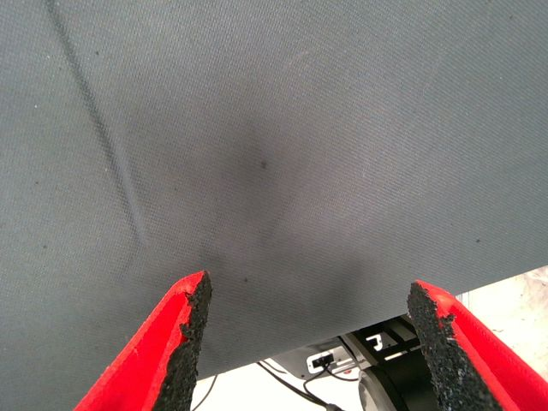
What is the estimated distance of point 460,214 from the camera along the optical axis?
14.5cm

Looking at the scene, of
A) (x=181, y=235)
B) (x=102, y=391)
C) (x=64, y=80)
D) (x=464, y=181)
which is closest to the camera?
(x=102, y=391)

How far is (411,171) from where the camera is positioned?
13.3 cm

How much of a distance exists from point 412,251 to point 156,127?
114mm

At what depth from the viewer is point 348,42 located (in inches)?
4.40

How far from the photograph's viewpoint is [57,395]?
127mm

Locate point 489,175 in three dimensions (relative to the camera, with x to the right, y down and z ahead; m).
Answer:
(0.090, -0.015, 0.142)

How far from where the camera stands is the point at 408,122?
0.413 ft

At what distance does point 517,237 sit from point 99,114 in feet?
0.598

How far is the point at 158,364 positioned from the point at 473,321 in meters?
0.069

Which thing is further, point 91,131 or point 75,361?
point 75,361

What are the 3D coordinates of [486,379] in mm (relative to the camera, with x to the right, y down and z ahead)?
(40, 33, 64)

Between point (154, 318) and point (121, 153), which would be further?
point (121, 153)

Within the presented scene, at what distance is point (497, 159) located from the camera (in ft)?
0.461

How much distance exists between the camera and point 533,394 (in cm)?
6.1

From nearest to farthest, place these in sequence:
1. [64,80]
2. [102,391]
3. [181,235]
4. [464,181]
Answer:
[102,391] → [64,80] → [181,235] → [464,181]

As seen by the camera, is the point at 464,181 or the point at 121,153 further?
the point at 464,181

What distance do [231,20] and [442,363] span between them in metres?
0.112

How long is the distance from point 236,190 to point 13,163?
0.226 ft

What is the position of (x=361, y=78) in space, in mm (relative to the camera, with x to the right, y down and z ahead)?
(29, -46, 116)

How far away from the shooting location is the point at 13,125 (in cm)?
9.7

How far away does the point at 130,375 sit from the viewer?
6.4 cm

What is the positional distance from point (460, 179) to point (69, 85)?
0.480 ft
